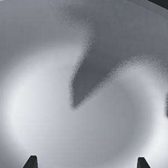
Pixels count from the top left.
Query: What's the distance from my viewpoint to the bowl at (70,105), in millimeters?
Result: I'd say 172 mm.
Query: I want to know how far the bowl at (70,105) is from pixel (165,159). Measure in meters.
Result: About 0.065 m apart.
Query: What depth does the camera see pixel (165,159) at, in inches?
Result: Approximately 7.1 in.
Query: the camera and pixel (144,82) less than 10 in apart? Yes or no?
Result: yes
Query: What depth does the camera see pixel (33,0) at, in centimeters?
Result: The camera is 12.4 cm from pixel (33,0).
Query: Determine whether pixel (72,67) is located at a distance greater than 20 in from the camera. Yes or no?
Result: no
